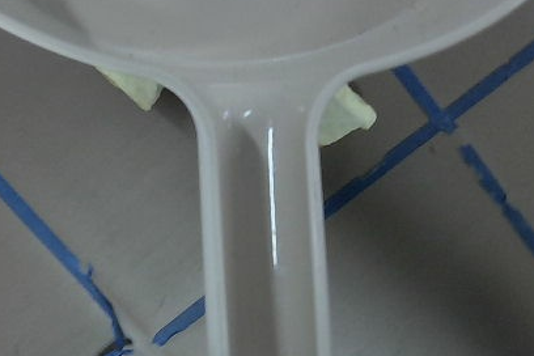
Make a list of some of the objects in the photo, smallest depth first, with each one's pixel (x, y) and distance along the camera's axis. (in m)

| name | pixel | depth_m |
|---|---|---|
| crumpled pale yellow paper | [347, 111] | 0.342 |
| blue tape | [415, 88] | 0.380 |
| blue tape | [416, 139] | 0.384 |
| blue tape | [193, 313] | 0.395 |

